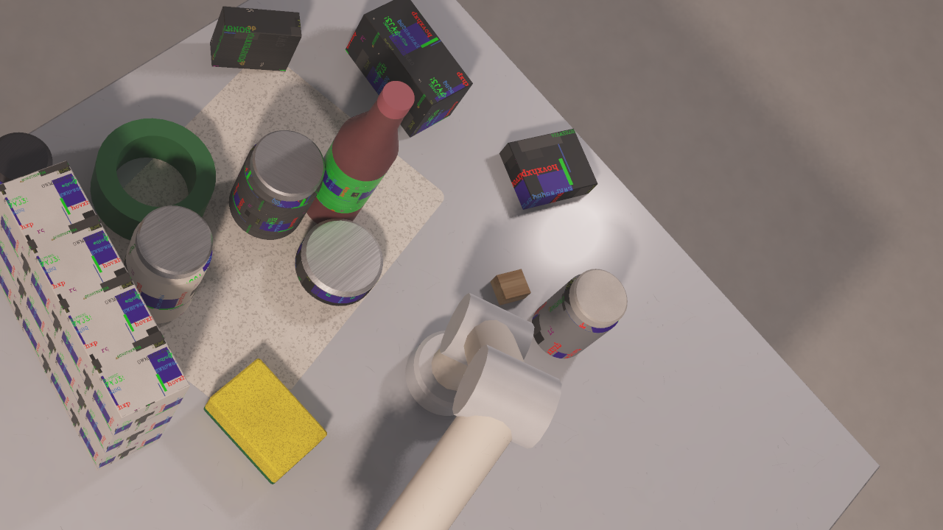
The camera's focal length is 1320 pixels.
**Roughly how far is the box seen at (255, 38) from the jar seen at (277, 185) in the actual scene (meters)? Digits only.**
0.19

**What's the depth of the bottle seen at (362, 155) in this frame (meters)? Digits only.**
1.24

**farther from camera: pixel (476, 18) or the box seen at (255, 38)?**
pixel (476, 18)

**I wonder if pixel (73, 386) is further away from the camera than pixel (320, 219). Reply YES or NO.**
NO

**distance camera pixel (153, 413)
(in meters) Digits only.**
1.10

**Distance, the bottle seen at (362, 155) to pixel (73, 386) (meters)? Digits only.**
0.33

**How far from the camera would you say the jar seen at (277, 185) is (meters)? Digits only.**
1.25

